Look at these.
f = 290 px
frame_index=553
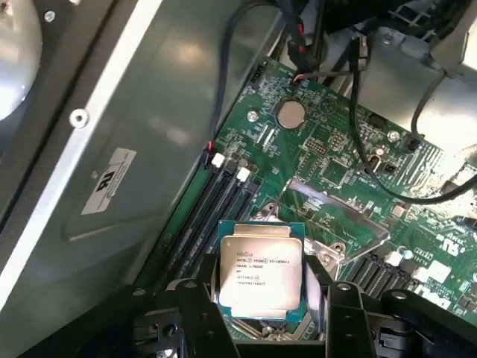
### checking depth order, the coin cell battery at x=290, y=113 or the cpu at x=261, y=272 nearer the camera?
the cpu

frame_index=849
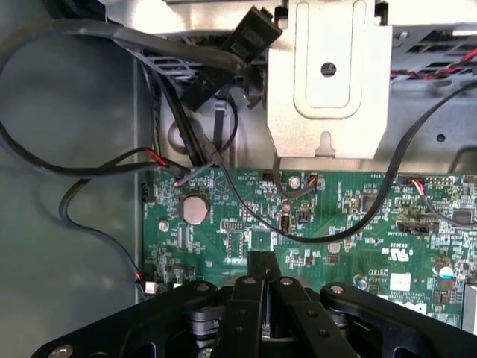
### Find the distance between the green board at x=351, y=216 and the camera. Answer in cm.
20.2 cm

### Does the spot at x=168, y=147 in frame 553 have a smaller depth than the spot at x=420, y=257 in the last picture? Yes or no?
yes

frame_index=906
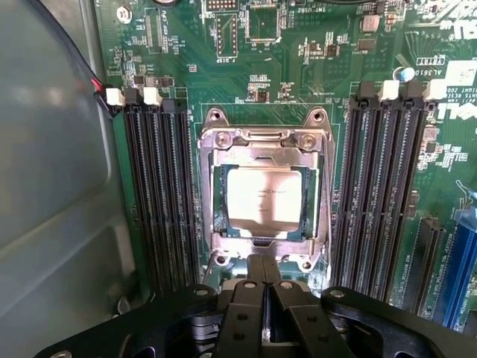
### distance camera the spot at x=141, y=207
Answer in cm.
18.9 cm

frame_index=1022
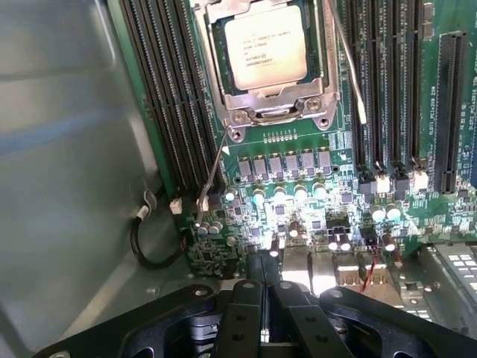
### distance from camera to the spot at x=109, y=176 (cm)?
17.2 cm

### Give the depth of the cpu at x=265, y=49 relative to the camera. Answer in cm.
16.5 cm

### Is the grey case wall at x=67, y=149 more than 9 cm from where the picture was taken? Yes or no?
yes

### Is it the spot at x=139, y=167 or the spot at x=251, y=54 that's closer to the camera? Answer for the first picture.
the spot at x=139, y=167

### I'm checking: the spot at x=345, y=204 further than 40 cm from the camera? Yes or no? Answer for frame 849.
no

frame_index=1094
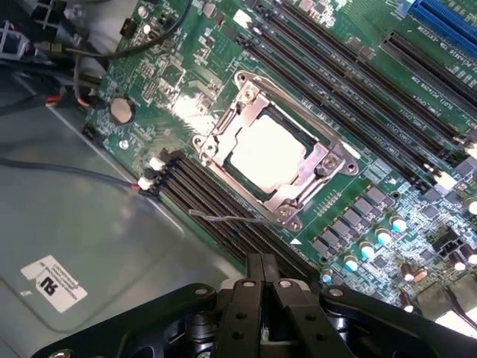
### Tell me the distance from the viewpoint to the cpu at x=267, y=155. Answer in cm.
19.9 cm

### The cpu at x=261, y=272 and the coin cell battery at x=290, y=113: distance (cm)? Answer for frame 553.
12.1 cm

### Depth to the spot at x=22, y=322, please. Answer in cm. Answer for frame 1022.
11.2 cm

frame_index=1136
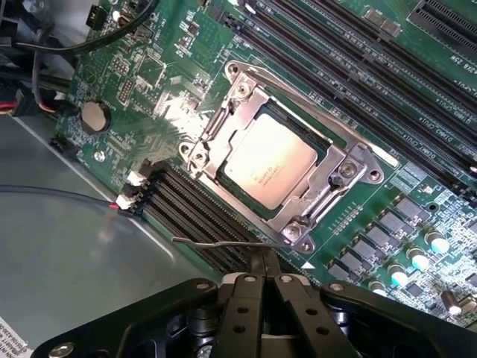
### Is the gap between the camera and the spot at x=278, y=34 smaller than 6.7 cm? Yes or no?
no

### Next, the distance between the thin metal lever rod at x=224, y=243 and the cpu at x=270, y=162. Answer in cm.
6.3 cm

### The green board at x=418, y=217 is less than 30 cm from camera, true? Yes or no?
yes

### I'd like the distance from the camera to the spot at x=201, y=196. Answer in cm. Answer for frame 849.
21.1 cm

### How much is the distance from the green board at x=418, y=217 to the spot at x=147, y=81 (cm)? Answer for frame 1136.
17.2 cm

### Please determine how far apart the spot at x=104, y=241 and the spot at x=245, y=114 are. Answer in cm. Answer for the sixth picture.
11.5 cm

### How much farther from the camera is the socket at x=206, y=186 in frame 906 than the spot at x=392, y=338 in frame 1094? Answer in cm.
9.4 cm

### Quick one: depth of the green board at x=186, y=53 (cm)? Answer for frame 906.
15.6 cm

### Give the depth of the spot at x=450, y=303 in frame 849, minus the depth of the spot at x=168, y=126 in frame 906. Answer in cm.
3.0 cm

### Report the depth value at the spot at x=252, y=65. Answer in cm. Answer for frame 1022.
16.9 cm

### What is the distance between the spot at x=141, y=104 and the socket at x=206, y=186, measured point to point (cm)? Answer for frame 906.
5.9 cm

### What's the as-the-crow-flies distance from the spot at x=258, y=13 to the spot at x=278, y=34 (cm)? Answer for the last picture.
1.4 cm

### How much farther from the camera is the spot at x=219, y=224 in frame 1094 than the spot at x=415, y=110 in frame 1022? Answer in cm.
6.3 cm

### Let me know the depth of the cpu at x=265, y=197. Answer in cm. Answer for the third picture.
17.0 cm

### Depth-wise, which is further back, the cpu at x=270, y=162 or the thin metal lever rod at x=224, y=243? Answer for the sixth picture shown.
the thin metal lever rod

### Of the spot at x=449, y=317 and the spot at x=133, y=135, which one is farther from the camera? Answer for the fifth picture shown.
the spot at x=133, y=135

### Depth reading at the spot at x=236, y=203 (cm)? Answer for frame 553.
22.1 cm

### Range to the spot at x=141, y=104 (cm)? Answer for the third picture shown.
15.4 cm

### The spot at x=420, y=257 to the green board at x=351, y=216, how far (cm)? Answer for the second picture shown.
5.3 cm

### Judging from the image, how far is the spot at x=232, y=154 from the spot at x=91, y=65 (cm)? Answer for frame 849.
10.8 cm

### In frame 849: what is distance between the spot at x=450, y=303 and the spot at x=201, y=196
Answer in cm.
18.6 cm

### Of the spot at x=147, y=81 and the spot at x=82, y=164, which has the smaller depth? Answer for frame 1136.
the spot at x=147, y=81

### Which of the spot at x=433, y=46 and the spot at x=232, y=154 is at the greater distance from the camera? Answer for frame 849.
the spot at x=232, y=154

